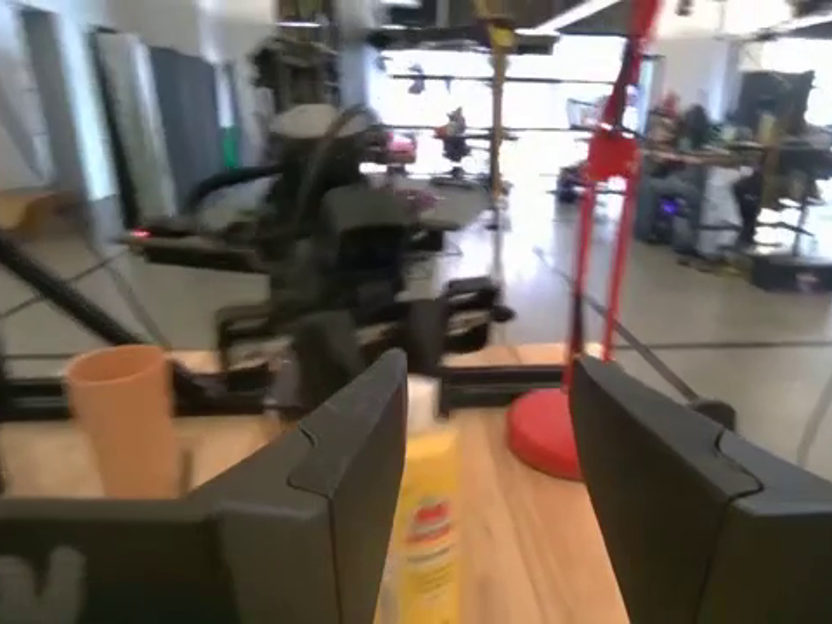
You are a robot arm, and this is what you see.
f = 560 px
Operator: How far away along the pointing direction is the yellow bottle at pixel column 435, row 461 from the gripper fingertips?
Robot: approximately 133 mm
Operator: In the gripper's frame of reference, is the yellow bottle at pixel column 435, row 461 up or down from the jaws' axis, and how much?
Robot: 106 mm down
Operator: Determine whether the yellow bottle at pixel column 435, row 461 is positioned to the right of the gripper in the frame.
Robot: no
